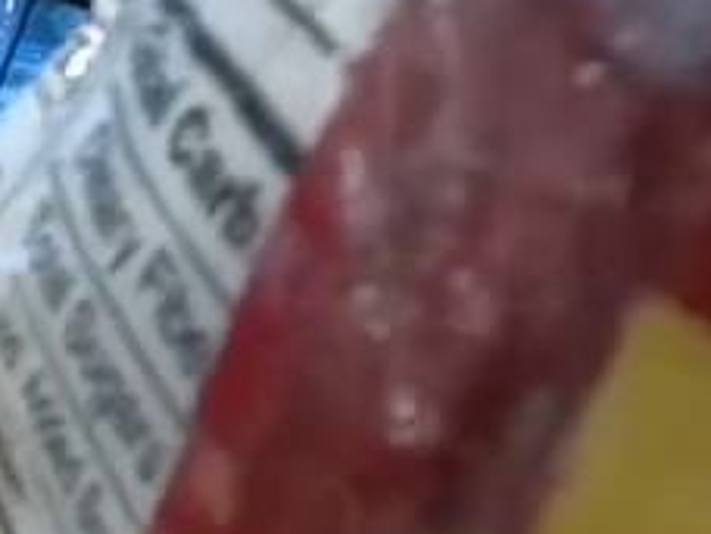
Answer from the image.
<question>Can you tell if the point at [185, 242] is more than 12 centimetres away from the camera?</question>
<answer>no</answer>
<question>How much is the distance from the point at [185, 242] to the point at [222, 173] (cm)?</question>
<answer>0.4 centimetres or so.</answer>
<question>In three-dimensional space, how far apart are the point at [335, 210] and the point at [385, 320] (cm)?</question>
<answer>I get 0.6 centimetres.</answer>
<question>Tell me the distance from the camera to the point at [169, 279]. Use cm.</question>
<answer>5.7 centimetres, roughly.</answer>
<question>what is distance of the point at [391, 429] to the camera
Use cm.</question>
<answer>It's 5.1 centimetres away.</answer>
